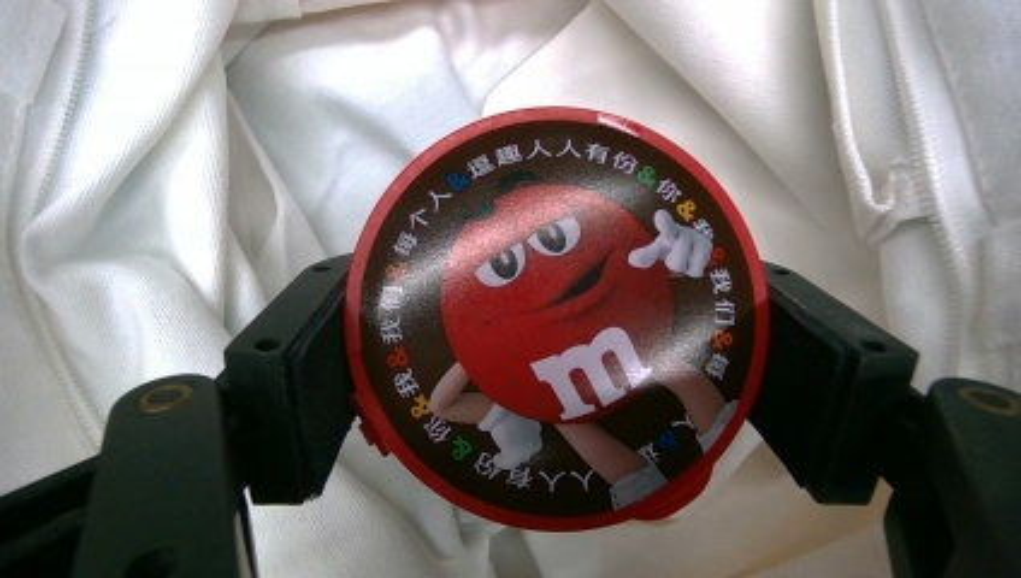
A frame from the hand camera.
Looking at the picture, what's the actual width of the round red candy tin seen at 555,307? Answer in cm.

Best guess: 5.7 cm.

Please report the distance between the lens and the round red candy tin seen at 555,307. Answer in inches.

I'd estimate 2.7 in.

